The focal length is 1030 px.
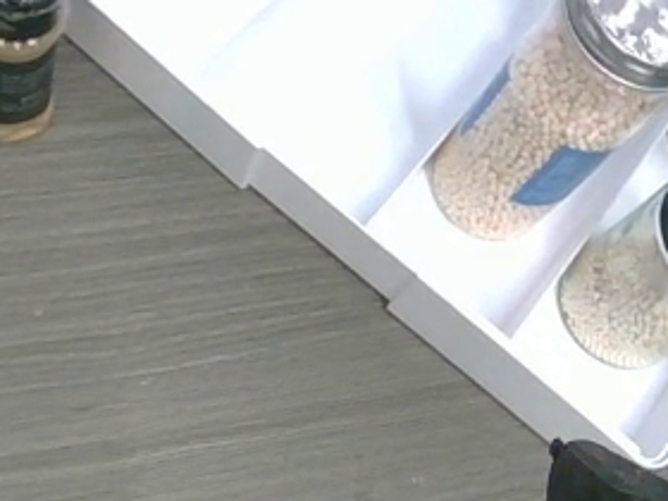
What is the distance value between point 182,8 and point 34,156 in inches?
4.24

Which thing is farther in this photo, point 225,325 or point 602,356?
point 602,356

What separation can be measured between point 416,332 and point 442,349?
14mm

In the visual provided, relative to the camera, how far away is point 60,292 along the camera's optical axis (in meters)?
0.436

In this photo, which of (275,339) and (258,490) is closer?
(258,490)

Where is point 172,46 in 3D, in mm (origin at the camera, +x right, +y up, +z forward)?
(-78, 97, 497)

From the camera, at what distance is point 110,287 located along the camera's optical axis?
0.444m

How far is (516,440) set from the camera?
46.9 centimetres

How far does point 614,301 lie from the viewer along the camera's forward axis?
1.514 ft

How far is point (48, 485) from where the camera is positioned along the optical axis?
403 mm

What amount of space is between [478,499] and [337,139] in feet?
0.594

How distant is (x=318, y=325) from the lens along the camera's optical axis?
1.523 ft

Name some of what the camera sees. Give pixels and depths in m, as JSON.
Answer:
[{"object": "tiny bottles", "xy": [15, 27], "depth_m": 0.378}]

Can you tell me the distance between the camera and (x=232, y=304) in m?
0.457

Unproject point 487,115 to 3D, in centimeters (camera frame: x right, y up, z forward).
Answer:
(6.4, 5.6, 44.5)

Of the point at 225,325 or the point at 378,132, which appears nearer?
the point at 225,325

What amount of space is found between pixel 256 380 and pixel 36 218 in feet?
0.392

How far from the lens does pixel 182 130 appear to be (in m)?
0.477
